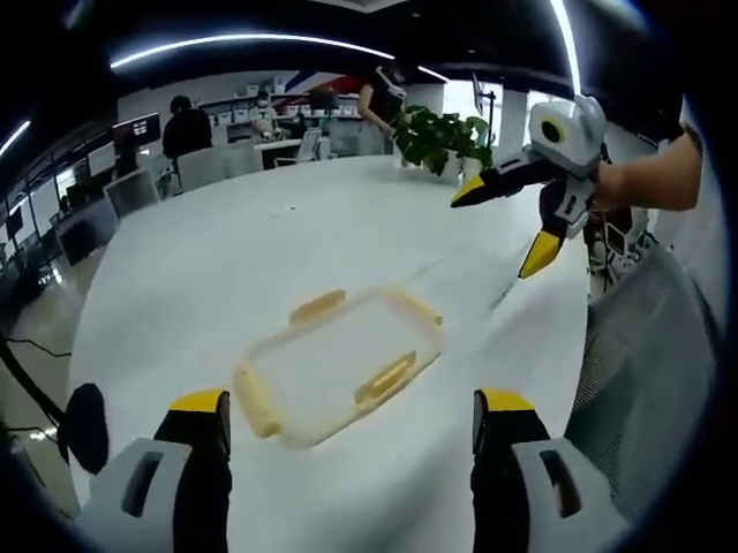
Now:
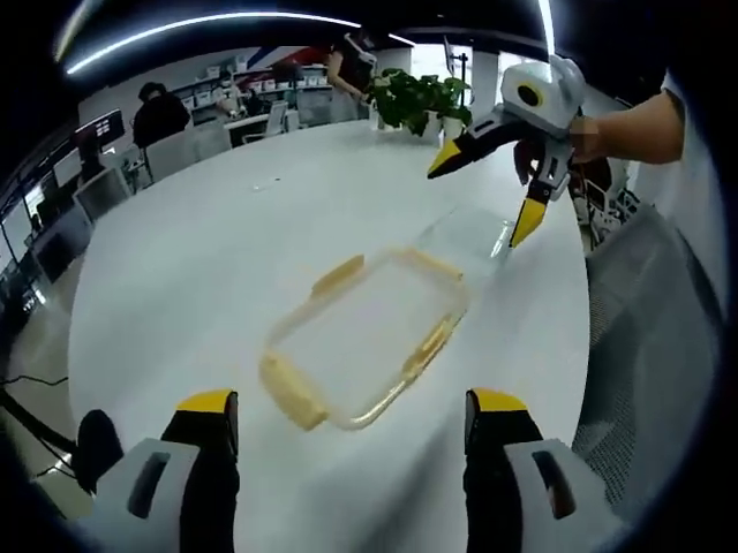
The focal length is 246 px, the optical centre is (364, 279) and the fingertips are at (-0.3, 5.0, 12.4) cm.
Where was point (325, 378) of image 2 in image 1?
[288, 396]
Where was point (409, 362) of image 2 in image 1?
[362, 394]
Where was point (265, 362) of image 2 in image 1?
[238, 373]
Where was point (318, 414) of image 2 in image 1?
[270, 425]
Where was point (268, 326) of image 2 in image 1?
[249, 343]
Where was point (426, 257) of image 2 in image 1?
[410, 298]
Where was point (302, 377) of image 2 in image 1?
[268, 391]
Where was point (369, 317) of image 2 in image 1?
[341, 348]
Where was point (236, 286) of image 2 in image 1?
[233, 302]
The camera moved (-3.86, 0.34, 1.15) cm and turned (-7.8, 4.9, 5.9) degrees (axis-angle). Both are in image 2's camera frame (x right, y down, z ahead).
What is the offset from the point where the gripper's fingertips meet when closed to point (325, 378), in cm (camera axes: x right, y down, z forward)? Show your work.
In image 1: (288, 396)
Lens distortion: too large to triangulate
Depth by eye ≈ 16.9 cm
Right of the camera ≈ -2.8 cm
Down from the camera ≈ 7.3 cm
From the fingertips = (right, down, depth) - fingertips = (-2.8, 7.3, 16.9) - (-0.3, 5.0, 12.4) = (-2.5, 2.3, 4.5) cm
Between the fingers? no
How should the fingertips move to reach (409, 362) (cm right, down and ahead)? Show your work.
In image 1: (362, 394)
Lens distortion: small
Corrected for the turn = (362, 394) rotated by (7.8, -4.9, -5.9) degrees = (351, 356)
Shift in x = 351 - 409 = -58 px
Pixels from centre = 351 - 364 = -13 px
Depth = (focal length × move right - pixels from centre × move ahead) / shift = (246 × (-3.86) - (-13) × 1.15) / (-58) = (-949.56 - (-14.95)) / (-58) = -934.61 / (-58) = 16.1 cm
Right of the camera ≈ 3.2 cm
Down from the camera ≈ 5.7 cm
From the fingertips = (right, down, depth) - fingertips = (3.2, 5.7, 16.1) - (-0.3, 5.0, 12.4) = (3.5, 0.7, 3.7) cm
Between the fingers? no
